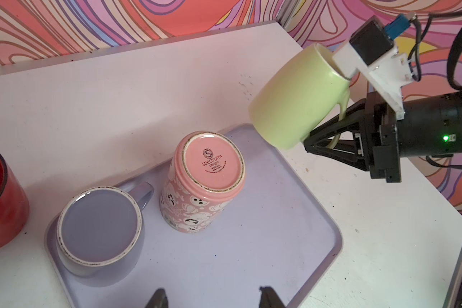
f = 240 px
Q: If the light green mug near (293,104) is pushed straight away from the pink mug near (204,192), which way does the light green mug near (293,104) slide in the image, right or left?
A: Right
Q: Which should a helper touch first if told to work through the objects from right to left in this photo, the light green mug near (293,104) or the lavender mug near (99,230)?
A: The light green mug
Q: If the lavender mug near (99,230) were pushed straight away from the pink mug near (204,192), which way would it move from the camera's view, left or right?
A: Left
